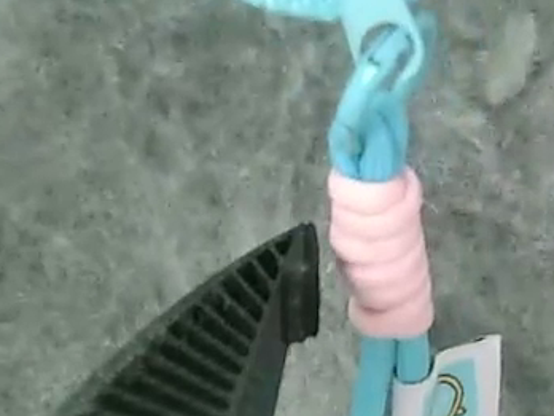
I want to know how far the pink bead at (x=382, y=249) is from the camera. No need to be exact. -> About 12 centimeters.
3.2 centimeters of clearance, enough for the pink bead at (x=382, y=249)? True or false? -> True.
